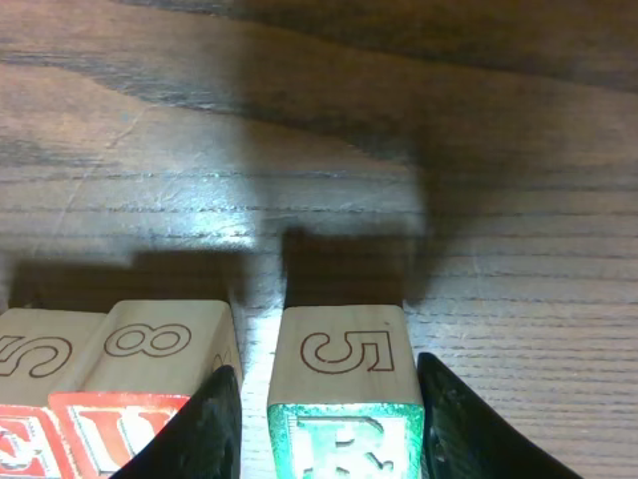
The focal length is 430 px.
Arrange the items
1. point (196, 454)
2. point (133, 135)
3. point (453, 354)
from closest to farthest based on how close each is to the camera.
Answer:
point (196, 454)
point (133, 135)
point (453, 354)

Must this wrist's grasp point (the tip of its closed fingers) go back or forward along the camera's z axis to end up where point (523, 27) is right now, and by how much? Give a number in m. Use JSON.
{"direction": "back", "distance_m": 0.018}

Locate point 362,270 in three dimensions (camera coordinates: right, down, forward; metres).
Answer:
(0.010, 0.007, 0.102)

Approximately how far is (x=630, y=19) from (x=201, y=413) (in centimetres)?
10.1

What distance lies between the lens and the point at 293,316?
102 mm

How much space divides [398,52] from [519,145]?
3.1cm

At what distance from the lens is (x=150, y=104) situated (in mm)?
85

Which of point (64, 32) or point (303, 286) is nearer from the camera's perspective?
point (64, 32)

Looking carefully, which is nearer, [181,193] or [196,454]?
[196,454]

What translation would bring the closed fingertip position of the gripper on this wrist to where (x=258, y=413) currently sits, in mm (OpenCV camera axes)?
(-17, 17, 32)

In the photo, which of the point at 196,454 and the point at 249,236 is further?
the point at 249,236

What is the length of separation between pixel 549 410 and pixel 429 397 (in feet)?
0.201

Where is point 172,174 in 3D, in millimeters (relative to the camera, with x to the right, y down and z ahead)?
(-32, -14, 92)

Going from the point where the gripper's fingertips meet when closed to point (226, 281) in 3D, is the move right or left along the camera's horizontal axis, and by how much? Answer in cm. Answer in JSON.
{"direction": "left", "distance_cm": 2.1}

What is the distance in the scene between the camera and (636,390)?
0.117 m

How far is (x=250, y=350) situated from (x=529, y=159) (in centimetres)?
8.1

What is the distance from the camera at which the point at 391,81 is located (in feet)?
0.268

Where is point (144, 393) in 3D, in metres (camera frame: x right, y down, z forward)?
(-0.034, 0.030, 0.084)

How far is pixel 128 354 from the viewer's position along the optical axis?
0.303 ft

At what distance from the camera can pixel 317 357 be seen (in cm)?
9.0

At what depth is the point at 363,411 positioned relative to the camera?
0.080 metres

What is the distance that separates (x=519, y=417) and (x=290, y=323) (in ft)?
0.245

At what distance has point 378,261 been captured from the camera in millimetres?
101

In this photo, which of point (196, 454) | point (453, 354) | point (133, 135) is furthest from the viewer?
point (453, 354)

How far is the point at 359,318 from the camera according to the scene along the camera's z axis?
3.95 inches

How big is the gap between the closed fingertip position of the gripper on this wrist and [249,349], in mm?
27

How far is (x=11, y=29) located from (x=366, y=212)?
78 millimetres
